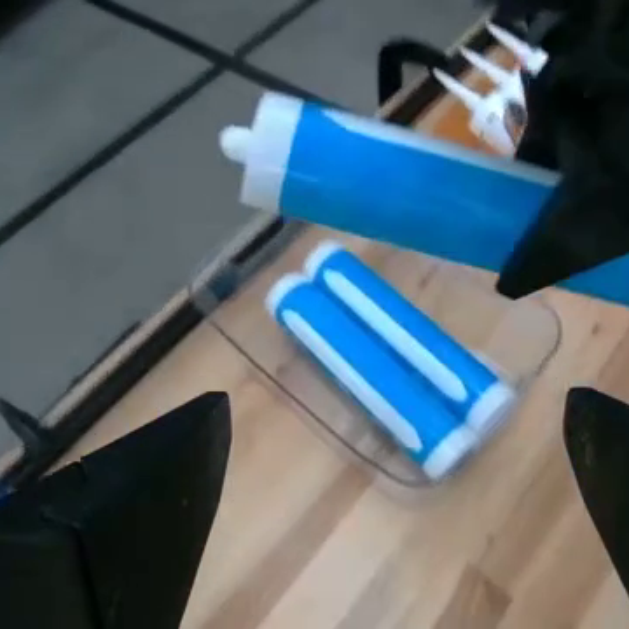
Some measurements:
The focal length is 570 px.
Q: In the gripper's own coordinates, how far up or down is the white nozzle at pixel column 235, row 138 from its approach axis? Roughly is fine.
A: Up 5 centimeters.
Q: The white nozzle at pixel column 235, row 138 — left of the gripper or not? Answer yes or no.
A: Yes.
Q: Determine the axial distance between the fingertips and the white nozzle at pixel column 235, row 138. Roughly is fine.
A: 15 centimeters.
